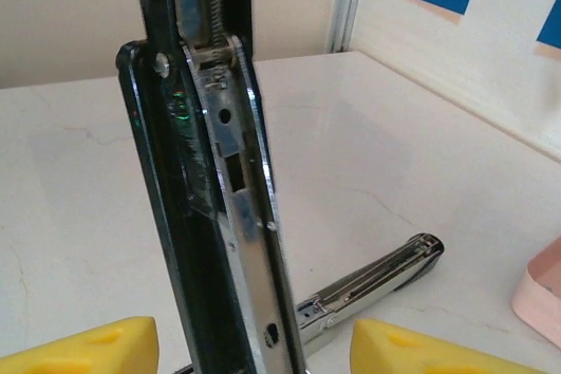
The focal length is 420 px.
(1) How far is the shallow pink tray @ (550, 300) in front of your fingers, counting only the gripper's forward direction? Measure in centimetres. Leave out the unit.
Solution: 17.4
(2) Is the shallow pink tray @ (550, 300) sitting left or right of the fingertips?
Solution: right
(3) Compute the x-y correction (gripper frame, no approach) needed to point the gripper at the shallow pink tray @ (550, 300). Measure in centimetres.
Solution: right: 22.5 and down: 14.3
